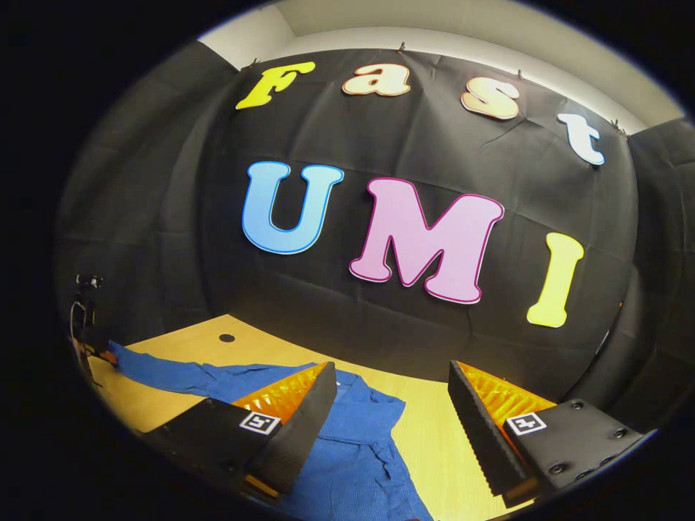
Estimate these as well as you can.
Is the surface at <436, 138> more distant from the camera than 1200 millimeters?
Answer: no
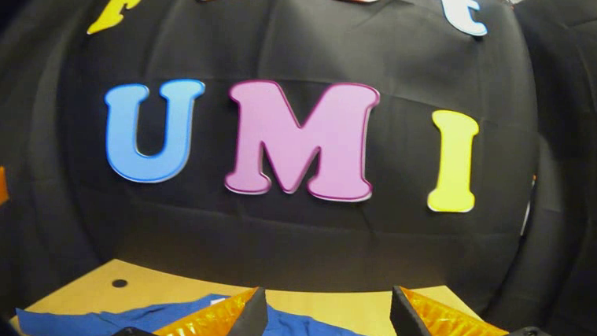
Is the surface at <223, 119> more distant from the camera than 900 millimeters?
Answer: no
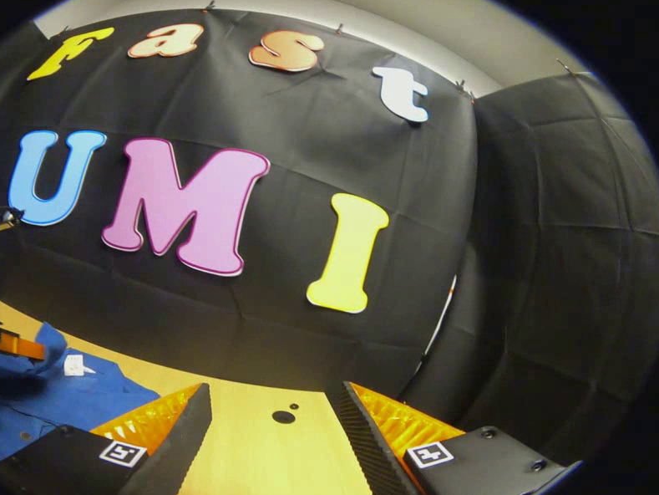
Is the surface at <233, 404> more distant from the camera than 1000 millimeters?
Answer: no
